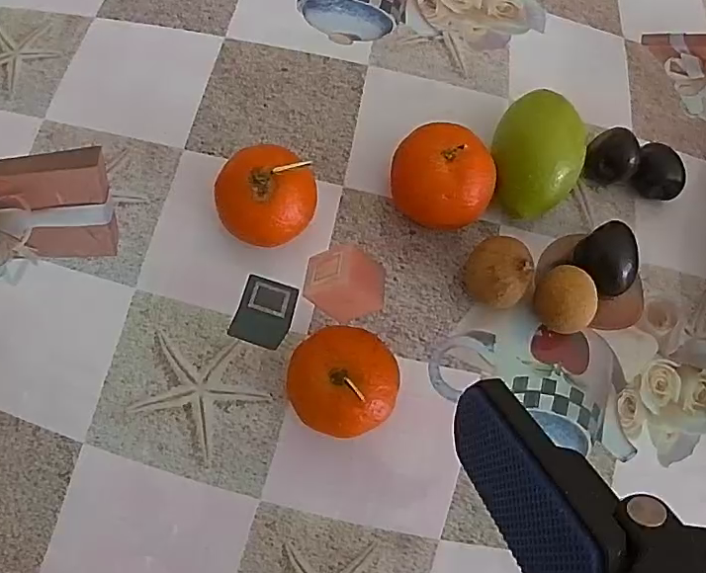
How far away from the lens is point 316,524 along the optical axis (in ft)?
0.663

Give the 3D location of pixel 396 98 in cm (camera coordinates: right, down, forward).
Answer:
(2.1, -8.0, 25.4)

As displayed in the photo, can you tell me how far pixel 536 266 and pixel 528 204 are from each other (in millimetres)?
28

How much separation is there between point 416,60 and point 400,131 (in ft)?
0.130

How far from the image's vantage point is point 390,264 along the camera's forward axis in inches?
9.14

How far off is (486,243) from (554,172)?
3.8cm

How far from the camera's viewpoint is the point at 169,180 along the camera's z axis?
0.230m

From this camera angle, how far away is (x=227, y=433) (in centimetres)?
20.7

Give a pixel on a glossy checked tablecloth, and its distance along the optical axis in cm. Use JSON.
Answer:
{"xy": [93, 61], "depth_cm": 24.2}

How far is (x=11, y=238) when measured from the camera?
0.214 metres

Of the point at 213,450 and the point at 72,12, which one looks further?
the point at 72,12

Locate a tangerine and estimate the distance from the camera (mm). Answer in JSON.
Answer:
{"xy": [340, 379], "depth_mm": 188}

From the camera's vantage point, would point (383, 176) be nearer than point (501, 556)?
No

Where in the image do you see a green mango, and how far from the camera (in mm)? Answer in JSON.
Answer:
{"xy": [538, 152], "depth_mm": 218}

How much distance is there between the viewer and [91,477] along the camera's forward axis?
0.640 ft

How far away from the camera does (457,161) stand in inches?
8.30

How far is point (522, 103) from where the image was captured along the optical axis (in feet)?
0.743

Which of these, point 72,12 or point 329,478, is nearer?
point 329,478

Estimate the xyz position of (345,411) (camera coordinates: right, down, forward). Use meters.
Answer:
(-0.001, 0.039, 0.189)

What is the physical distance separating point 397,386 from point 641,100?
19.3 centimetres
